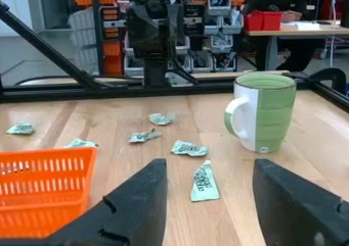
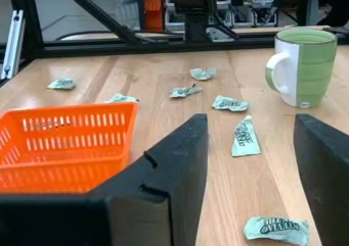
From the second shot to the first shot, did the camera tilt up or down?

Up

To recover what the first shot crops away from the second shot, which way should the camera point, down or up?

Down

